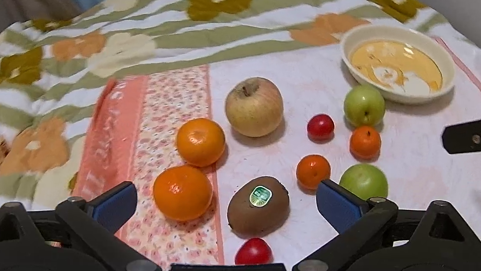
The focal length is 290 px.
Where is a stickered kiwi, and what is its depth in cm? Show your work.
Position in the image: (258, 211)
Endpoints: (231, 229), (285, 188)
Apparent size = sqrt((285 - 231)^2 + (229 - 188)^2) = 68 px
Physical size ≈ 6.6 cm
Depth = focal length * physical size / apparent size = 290 * 6.6 / 68 = 28.1 cm
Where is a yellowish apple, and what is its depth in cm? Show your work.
Position in the image: (253, 112)
Endpoints: (243, 81), (266, 135)
Apparent size = sqrt((266 - 243)^2 + (135 - 81)^2) = 59 px
Physical size ≈ 7.2 cm
Depth = focal length * physical size / apparent size = 290 * 7.2 / 59 = 35.4 cm
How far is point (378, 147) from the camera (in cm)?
30.2
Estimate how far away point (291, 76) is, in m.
0.442
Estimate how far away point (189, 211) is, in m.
0.278
